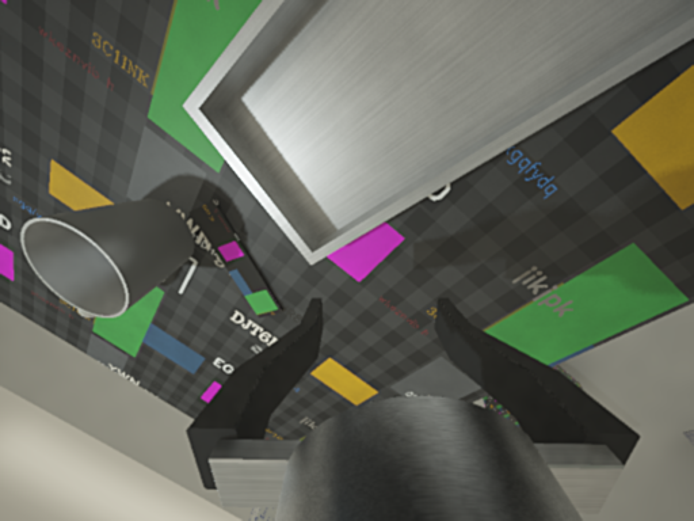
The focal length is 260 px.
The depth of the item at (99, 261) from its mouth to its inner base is 0.064 m.
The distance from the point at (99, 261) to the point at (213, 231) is 0.093 m.
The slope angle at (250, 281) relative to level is 0 deg.
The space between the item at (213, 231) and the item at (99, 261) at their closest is 0.011 m.
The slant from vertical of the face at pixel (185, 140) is 90 deg.
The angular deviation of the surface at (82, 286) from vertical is 4 deg.
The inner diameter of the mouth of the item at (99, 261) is 0.071 m.
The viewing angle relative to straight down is 30 deg.
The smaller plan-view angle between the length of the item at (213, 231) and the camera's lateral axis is 67 deg.
